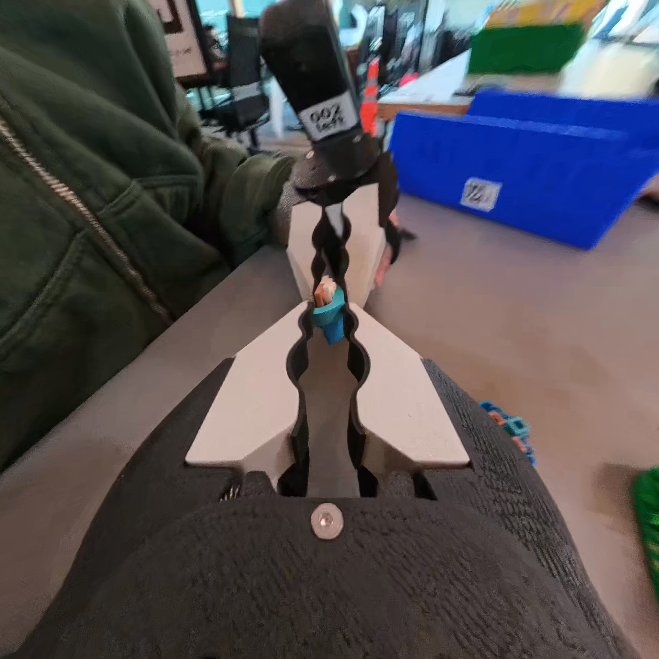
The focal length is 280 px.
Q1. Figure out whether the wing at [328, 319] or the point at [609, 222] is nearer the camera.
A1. the wing at [328, 319]

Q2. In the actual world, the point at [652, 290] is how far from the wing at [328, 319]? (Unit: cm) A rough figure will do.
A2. 32 cm

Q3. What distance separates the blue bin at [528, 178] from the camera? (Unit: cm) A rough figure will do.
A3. 30 cm

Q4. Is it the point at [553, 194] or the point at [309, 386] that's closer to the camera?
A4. the point at [309, 386]

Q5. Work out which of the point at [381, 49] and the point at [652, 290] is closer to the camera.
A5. the point at [652, 290]

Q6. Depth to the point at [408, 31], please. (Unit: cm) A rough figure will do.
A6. 418 cm

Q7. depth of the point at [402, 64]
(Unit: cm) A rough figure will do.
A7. 455 cm

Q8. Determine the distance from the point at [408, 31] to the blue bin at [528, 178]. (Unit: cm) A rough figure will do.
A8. 590 cm

